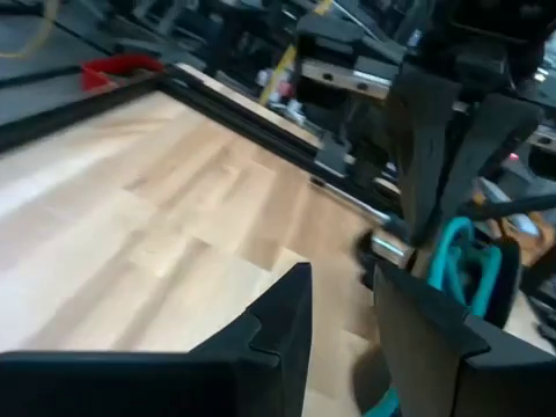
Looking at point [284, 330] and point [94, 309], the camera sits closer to point [284, 330].
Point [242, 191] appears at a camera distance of 495 millimetres.
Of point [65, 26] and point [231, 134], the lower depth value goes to point [231, 134].
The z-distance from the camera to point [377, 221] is 595 millimetres.
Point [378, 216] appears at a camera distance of 595 millimetres.
